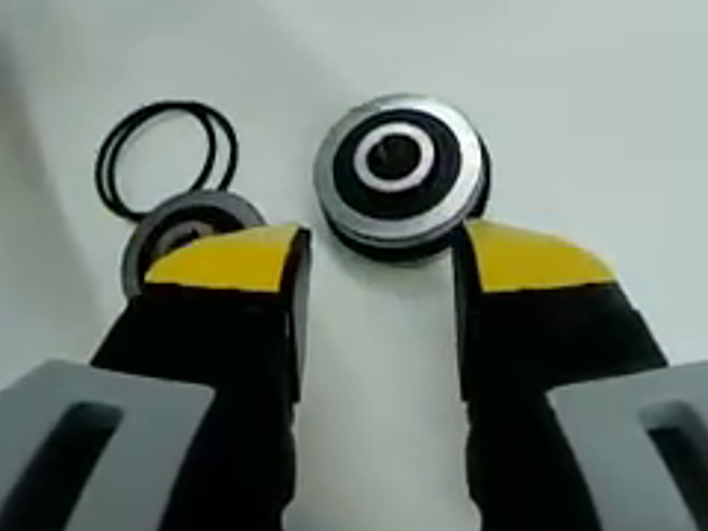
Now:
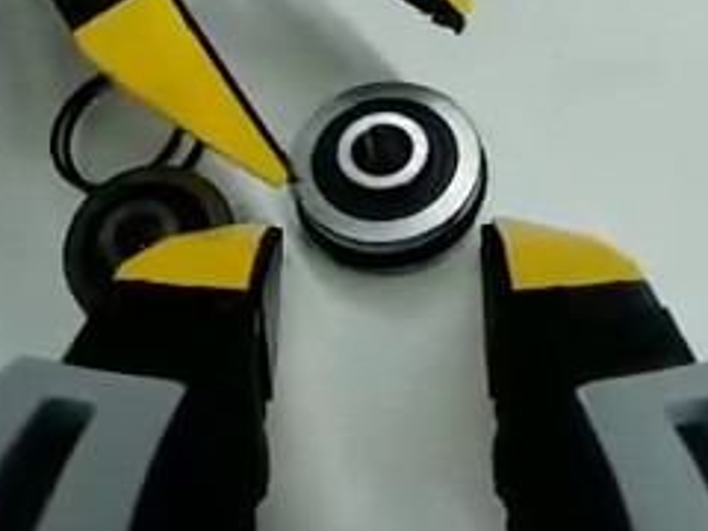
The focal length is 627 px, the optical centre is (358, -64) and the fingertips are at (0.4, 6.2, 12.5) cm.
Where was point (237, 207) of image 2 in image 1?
[269, 215]
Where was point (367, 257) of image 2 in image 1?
[389, 252]
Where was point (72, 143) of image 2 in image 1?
[116, 176]
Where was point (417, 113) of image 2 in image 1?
[423, 121]
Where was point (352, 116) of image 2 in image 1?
[366, 128]
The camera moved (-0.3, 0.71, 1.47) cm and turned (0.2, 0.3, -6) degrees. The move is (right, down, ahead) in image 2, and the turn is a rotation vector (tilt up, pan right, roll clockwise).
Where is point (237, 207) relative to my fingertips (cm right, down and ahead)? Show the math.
In image 1: (269, 215)
Lens distortion: too large to triangulate
Estimated depth: about 13.9 cm
Right of the camera: about -2.9 cm
Down from the camera: about 6.6 cm
Offset = (right, down, depth) - fingertips = (-2.9, 6.6, 13.9) - (0.4, 6.2, 12.5) = (-3.3, 0.4, 1.4) cm
If I closed now, would that point be between the fingertips? maybe
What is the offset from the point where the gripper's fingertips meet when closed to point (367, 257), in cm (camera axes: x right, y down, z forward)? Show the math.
In image 1: (389, 252)
Lens distortion: too large to triangulate
Estimated depth: about 11.8 cm
Right of the camera: about 0.2 cm
Down from the camera: about 6.7 cm
Offset = (right, down, depth) - fingertips = (0.2, 6.7, 11.8) - (0.4, 6.2, 12.5) = (-0.2, 0.5, -0.7) cm
If I closed now, would that point be between the fingertips? yes
